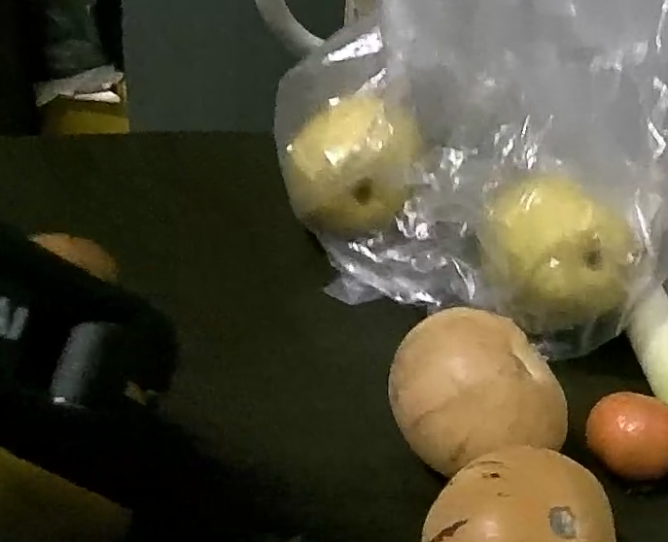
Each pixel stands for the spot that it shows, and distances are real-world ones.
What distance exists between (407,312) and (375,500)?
0.089 m

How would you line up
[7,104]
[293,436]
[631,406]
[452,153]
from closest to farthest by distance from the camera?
[631,406] → [293,436] → [452,153] → [7,104]

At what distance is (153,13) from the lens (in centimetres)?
102.8

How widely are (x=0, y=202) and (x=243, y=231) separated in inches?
5.49

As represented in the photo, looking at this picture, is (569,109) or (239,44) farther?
(239,44)

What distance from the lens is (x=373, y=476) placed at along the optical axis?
20.9 centimetres

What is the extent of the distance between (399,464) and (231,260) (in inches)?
5.01

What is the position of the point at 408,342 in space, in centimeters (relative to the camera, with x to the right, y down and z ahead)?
(2.1, 2.0, 20.2)

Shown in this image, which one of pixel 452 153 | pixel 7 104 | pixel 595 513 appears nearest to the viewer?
pixel 595 513

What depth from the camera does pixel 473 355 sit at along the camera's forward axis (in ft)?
0.611

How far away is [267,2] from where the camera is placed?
49.9 cm

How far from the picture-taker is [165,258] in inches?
12.05

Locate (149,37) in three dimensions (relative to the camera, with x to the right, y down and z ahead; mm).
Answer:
(-294, -355, 1050)

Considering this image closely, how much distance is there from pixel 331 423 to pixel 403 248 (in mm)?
80

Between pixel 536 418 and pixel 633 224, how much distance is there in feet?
0.288

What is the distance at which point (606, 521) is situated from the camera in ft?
0.503

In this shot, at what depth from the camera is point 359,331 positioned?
0.870 feet

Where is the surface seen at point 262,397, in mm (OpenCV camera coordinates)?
(-24, 41, 238)

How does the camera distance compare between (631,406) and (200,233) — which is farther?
(200,233)

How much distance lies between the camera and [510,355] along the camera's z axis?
0.615ft

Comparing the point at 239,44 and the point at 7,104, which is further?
the point at 7,104

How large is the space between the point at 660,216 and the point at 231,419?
0.515 ft

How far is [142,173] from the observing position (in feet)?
1.213
